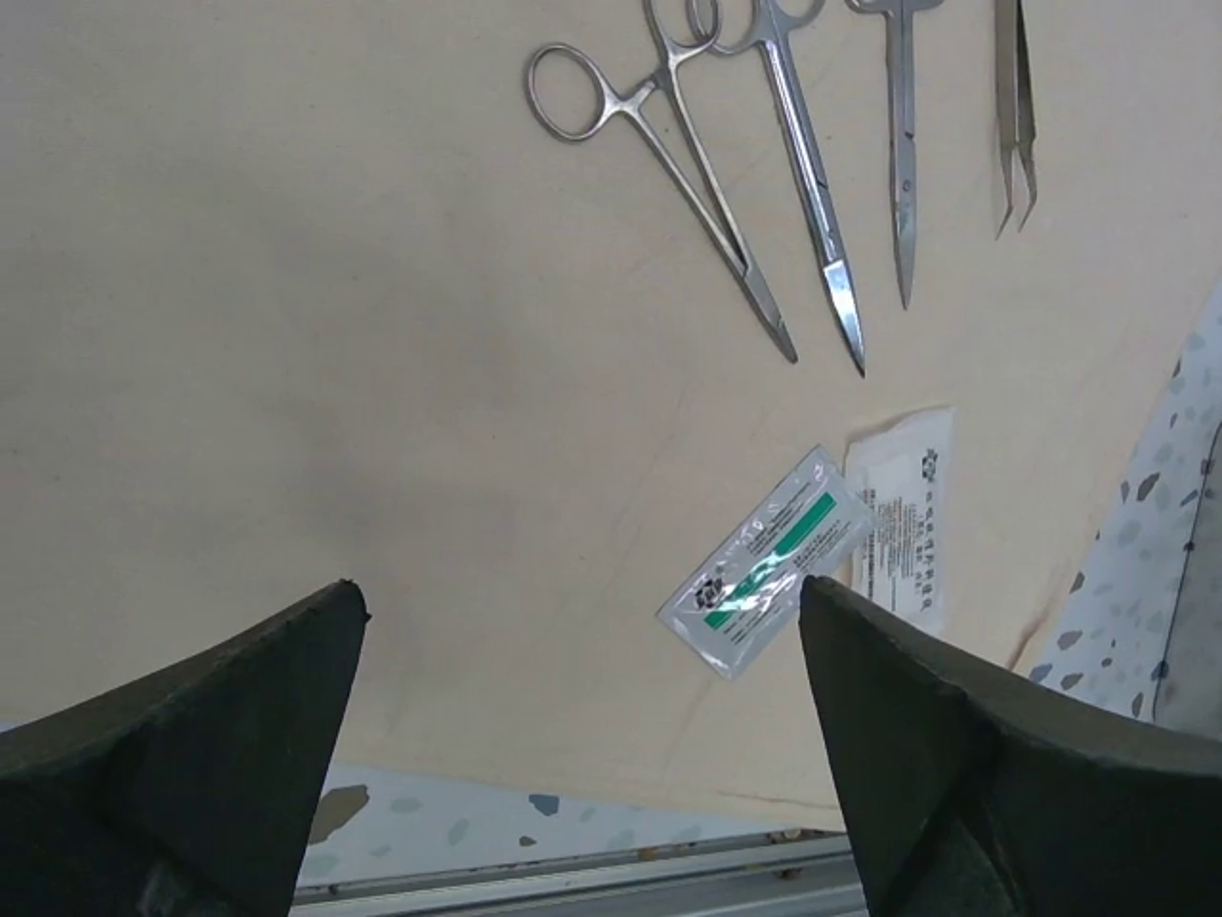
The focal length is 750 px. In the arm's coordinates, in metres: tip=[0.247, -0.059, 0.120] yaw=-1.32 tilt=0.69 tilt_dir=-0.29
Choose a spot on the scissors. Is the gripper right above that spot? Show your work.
Scissors: at (722, 230)
Spot straight below the gripper: (466, 459)
Error right in the picture ≈ 0.093 m
Error up in the picture ≈ 0.073 m
Picture right, in the arm's axes = (cos(yaw), sin(yaw)) = (cos(-1.32), sin(-1.32)) = (0.248, -0.969)
Picture up, in the arm's axes = (-sin(yaw), cos(yaw)) = (0.969, 0.248)
Move = error right · picture right + error up · picture up = 0.093 · (0.248, -0.969) + 0.073 · (0.969, 0.248) = (0.094, -0.072) m
New position = tip + move = (0.247, -0.059) + (0.094, -0.072) = (0.341, -0.131) m
Length of the move = √(0.094² + (-0.072)²) = 0.118 m
Lined up (within 0.02 m)? 0.118 ≥ 0.02, so no
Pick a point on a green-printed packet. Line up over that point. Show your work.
Green-printed packet: at (736, 602)
Spot straight below the gripper: (466, 459)
Error right in the picture ≈ 0.106 m
Error up in the picture ≈ -0.069 m
Picture right, in the arm's axes = (cos(yaw), sin(yaw)) = (cos(-1.32), sin(-1.32)) = (0.248, -0.969)
Picture up, in the arm's axes = (-sin(yaw), cos(yaw)) = (0.969, 0.248)
Move = error right · picture right + error up · picture up = 0.106 · (0.248, -0.969) + (-0.069) · (0.969, 0.248) = (-0.041, -0.120) m
New position = tip + move = (0.247, -0.059) + (-0.041, -0.120) = (0.206, -0.179) m
Length of the move = √((-0.041)² + (-0.120)²) = 0.127 m
Lined up before moving (within 0.02 m)? 0.127 ≥ 0.02, so no
